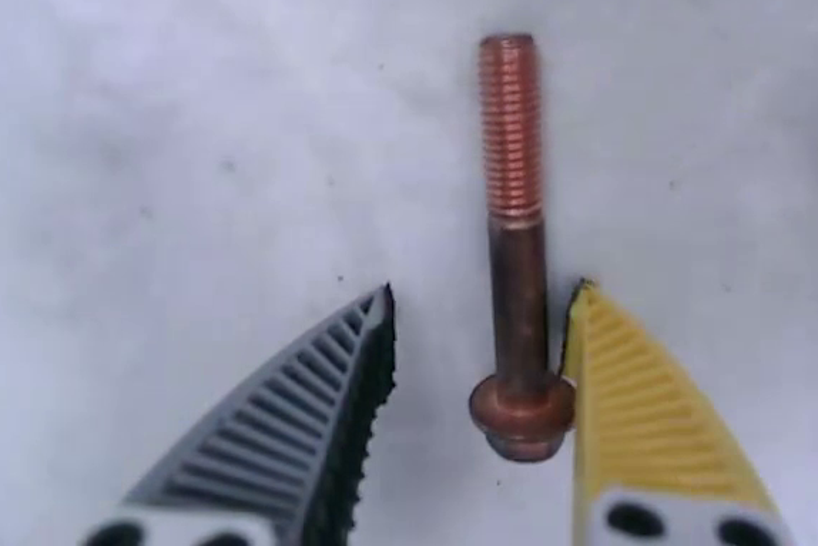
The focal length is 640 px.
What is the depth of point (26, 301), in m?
0.122
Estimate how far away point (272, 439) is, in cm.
8.8
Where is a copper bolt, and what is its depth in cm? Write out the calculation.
Position in the image: (520, 407)
Endpoints: (521, 34), (521, 461)
Size in the image = 461 − 34 = 427 px
Real size ≈ 7.2 cm
Distance from the camera = focal length × real size ÷ size in the image = 640 × 7.2 ÷ 427 = 10.8 cm
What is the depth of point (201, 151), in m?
0.110
